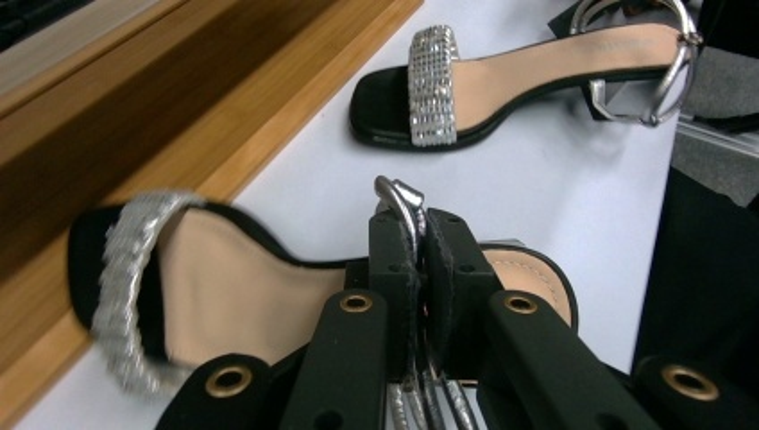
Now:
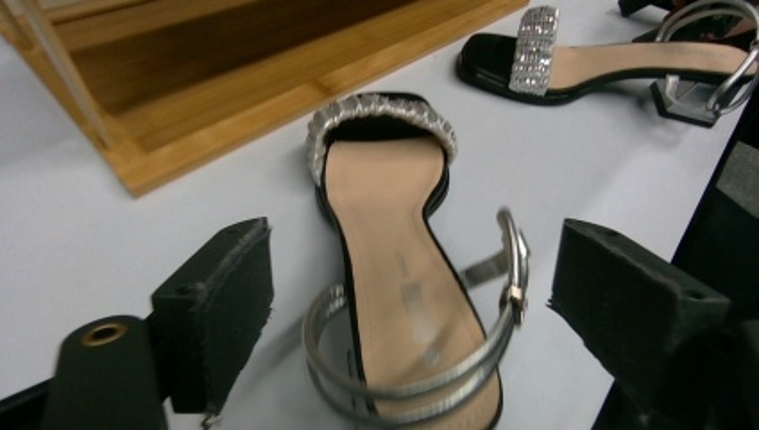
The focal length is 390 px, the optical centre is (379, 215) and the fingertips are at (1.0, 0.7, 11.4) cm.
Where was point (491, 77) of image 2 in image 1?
[390, 137]
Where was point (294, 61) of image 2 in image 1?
[153, 182]
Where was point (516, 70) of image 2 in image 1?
[415, 124]
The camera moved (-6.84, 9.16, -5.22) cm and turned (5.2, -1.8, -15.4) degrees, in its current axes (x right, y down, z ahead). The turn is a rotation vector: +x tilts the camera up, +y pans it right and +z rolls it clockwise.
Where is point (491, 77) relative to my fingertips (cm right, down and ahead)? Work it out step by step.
Same point in image 1: (390, 137)
Lens distortion: small
With the camera's turn undone = (390, 137) rotated by (-5.2, 1.8, 15.4) degrees = (417, 180)
Shift in y = 180 - 77 = 103 px
Pixels from centre = 180 - 215 = -35 px
Depth = (focal length · move down - pixels from centre · move ahead) / shift = (390 · 9.16 - (-35) · (-5.22)) / 103 = (3572.4 - 182.7) / 103 = 3389.7 / 103 = 32.9 cm
Right of the camera = (x - centre x) · depth / focal length = (491 - 379) · 32.9 / 390 = 9.4 cm
Down from the camera = (y - centre y) · depth / focal length = (77 - 215) · 32.9 / 390 = -11.6 cm
From the fingertips = (right, down, depth) - fingertips = (9.4, -11.6, 32.9) - (1.0, 0.7, 11.4) = (8.4, -12.3, 21.5) cm
Between the fingers? no
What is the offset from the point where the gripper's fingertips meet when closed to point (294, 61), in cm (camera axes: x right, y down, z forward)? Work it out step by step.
Same point in image 1: (153, 182)
Lens distortion: small
With the camera's turn undone = (153, 182) rotated by (-5.2, 1.8, 15.4) degrees = (183, 162)
Shift in x = 183 - 294 = -111 px
Pixels from centre = 183 - 379 = -196 px
Depth = (focal length · move right - pixels from centre · move ahead) / shift = (390 · (-6.84) - (-196) · (-5.22)) / (-111) = (-2667.6 - 1023.12) / (-111) = -3690.72 / (-111) = 33.2 cm
Right of the camera = (x - centre x) · depth / focal length = (294 - 379) · 33.2 / 390 = -7.2 cm
Down from the camera = (y - centre y) · depth / focal length = (61 - 215) · 33.2 / 390 = -13.1 cm
From the fingertips = (right, down, depth) - fingertips = (-7.2, -13.1, 33.2) - (1.0, 0.7, 11.4) = (-8.2, -13.8, 21.8) cm
Between the fingers? no
